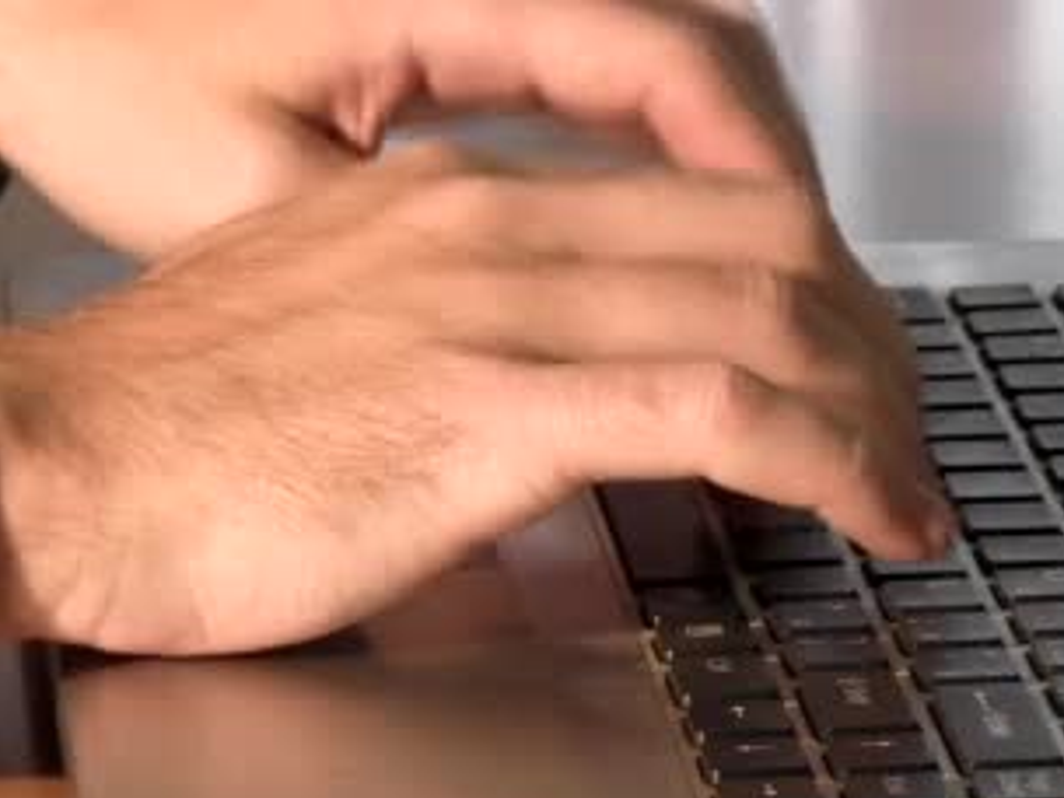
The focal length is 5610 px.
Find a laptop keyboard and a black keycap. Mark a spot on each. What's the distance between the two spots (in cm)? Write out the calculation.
Laptop keyboard: at (1016, 617), depth ≈ 84.4 cm
Black keycap: at (995, 726), depth ≈ 80.4 cm
Gap across the image ≈ 1.7 cm
Depth gap = 84.4 − 80.4 = 4.0 cm
Total distance = √(gap across the image² + depth gap²) = √(1.7² + 4.0²) = 4.3 cm
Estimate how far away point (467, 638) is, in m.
0.845
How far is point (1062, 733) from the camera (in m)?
0.805
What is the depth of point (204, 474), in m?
0.842
